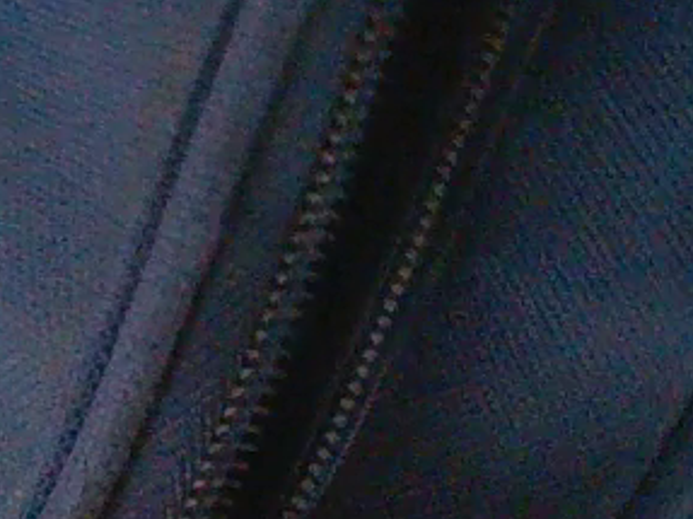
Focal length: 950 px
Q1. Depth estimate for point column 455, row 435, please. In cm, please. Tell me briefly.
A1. 10.0 centimeters, roughly.

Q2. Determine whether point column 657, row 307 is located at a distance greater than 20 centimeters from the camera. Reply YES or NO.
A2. NO

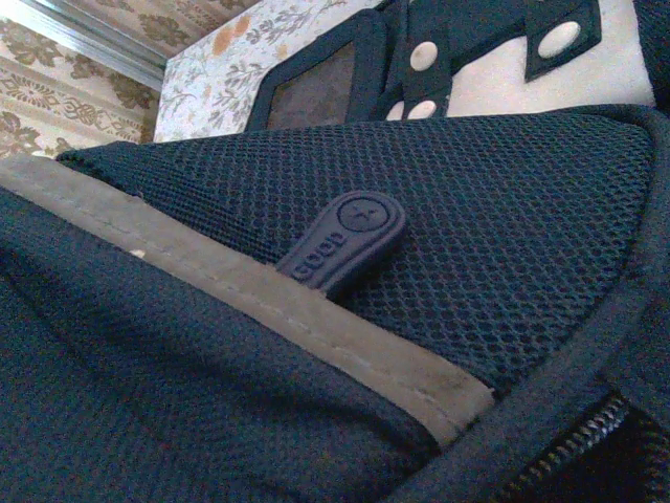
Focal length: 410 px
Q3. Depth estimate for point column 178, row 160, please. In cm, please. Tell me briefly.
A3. 8.1 centimeters, roughly.

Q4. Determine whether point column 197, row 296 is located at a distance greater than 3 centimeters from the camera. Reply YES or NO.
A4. YES

